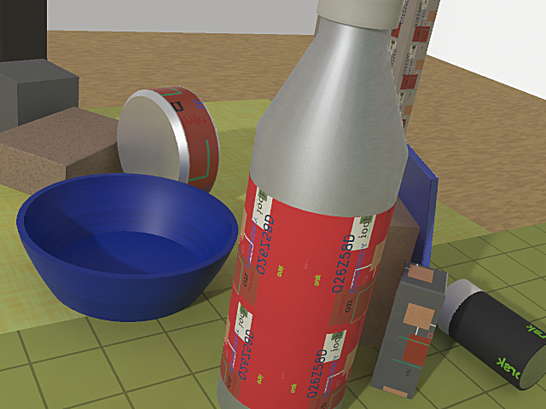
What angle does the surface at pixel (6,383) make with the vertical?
approx. 90 degrees
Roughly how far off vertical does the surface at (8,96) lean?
approx. 0 degrees
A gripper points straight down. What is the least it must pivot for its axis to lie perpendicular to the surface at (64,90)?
approx. 90 degrees
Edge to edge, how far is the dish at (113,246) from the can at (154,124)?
approx. 0.6 cm
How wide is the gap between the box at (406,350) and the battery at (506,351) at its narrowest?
approx. 3.4 cm
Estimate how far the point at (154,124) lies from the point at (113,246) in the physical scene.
approx. 8.9 cm
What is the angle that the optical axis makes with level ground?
approx. 26 degrees
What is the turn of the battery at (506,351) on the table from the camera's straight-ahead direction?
approx. 39 degrees
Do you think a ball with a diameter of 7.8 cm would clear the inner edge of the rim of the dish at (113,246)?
yes
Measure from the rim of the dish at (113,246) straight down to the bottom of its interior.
approx. 3.4 cm
